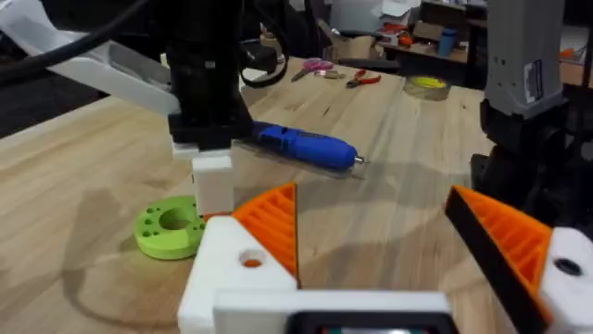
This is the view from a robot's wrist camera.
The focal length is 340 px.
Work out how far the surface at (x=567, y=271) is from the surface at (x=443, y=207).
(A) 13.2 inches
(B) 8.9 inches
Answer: A
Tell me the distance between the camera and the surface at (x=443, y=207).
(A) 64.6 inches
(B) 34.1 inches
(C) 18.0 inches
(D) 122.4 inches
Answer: C
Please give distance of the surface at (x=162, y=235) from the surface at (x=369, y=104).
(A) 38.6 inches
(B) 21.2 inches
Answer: B
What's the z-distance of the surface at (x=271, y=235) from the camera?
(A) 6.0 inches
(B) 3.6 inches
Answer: A
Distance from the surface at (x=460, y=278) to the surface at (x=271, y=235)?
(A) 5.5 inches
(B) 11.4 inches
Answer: B
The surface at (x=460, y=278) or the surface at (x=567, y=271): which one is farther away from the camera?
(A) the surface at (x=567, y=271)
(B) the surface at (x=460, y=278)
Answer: B
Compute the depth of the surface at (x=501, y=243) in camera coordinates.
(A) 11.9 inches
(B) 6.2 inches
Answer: B
